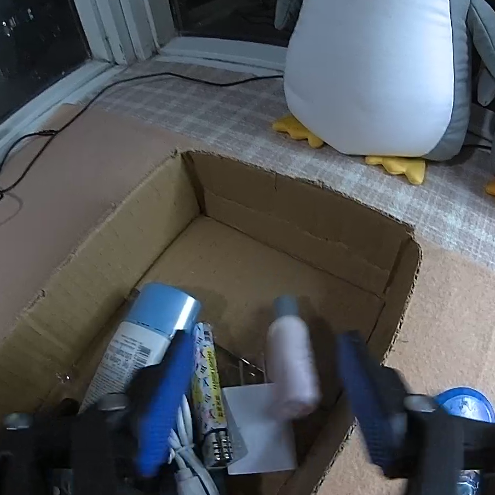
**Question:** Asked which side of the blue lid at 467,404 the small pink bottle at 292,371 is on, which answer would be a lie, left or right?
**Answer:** right

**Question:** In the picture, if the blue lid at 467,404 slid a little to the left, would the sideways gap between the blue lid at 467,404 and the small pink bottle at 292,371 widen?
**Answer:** no

